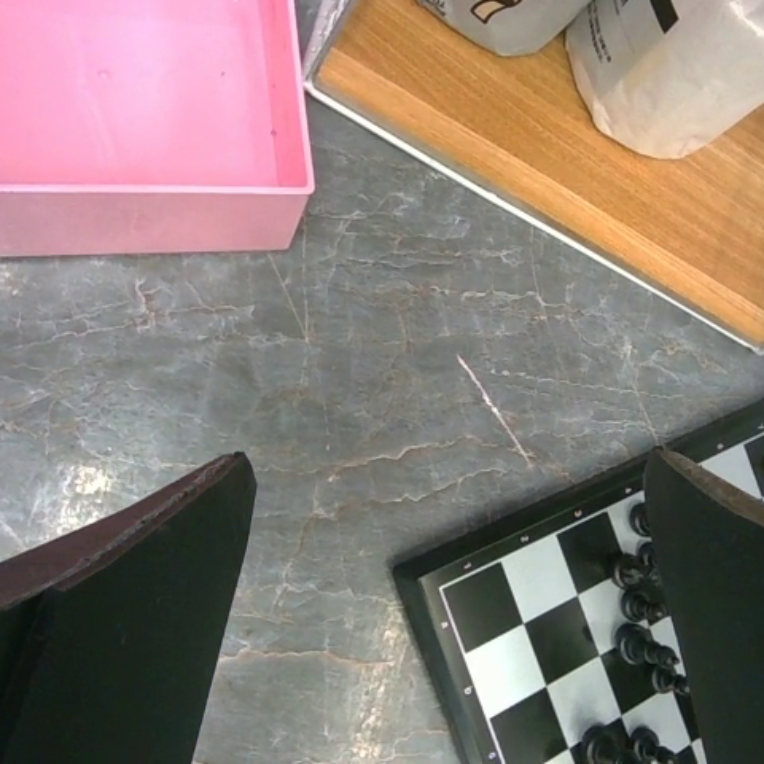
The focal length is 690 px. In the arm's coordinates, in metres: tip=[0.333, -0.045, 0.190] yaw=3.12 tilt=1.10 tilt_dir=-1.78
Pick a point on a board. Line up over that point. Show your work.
Board: pixel (508, 592)
Where the gripper would land: (315, 492)
Gap right in the image ≈ 0.089 m
Gap up in the image ≈ -0.046 m
Image right, in the arm's axes = (cos(yaw), sin(yaw)) = (cos(3.12), sin(3.12)) = (-1.000, 0.022)
Image up, in the arm's axes = (-sin(yaw), cos(yaw)) = (-0.022, -1.000)
Move = gap right × image right + gap up × image up = 0.089 × (-1.000, 0.022) + (-0.046) × (-0.022, -1.000) = (-0.088, 0.048) m
Target = tip + move = (0.333, -0.045) + (-0.088, 0.048) = (0.245, 0.003) m
Length of the move = √((-0.088)² + 0.048²) = 0.100 m
Already lined up (within 0.02 m)? 0.100 ≥ 0.02, so no
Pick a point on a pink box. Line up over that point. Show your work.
Pink box: pixel (40, 126)
Where the gripper would land: (315, 492)
Gap right in the image ≈ -0.125 m
Gap up in the image ≈ 0.152 m
Image right, in the arm's axes = (cos(yaw), sin(yaw)) = (cos(3.12), sin(3.12)) = (-1.000, 0.022)
Image up, in the arm's axes = (-sin(yaw), cos(yaw)) = (-0.022, -1.000)
Move = gap right × image right + gap up × image up = -0.125 × (-1.000, 0.022) + 0.152 × (-0.022, -1.000) = (0.122, -0.155) m
Target = tip + move = (0.333, -0.045) + (0.122, -0.155) = (0.455, -0.200) m
Length of the move = √(0.122² + (-0.155)²) = 0.197 m
Already lined up (within 0.02 m)? 0.197 ≥ 0.02, so no
